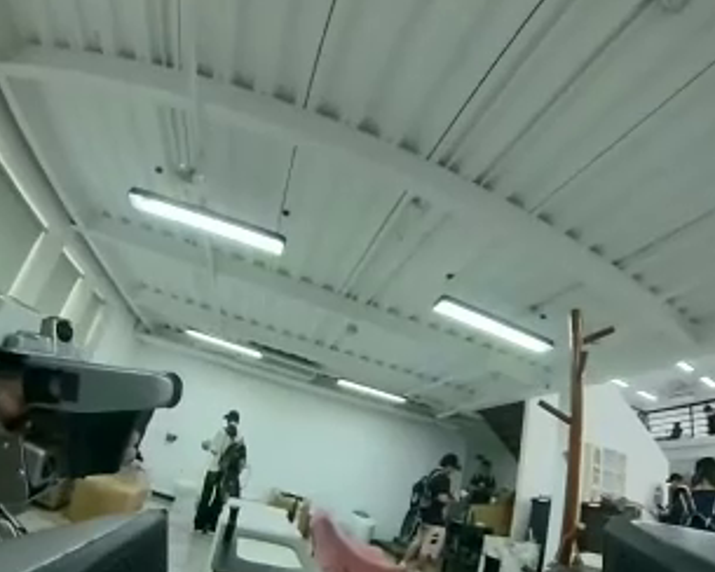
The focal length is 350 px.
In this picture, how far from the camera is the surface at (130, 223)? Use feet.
Its depth is about 10.9 feet.

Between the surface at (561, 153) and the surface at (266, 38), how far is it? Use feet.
Looks like 5.2 feet.

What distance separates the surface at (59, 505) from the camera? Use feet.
About 8.2 feet from the camera.

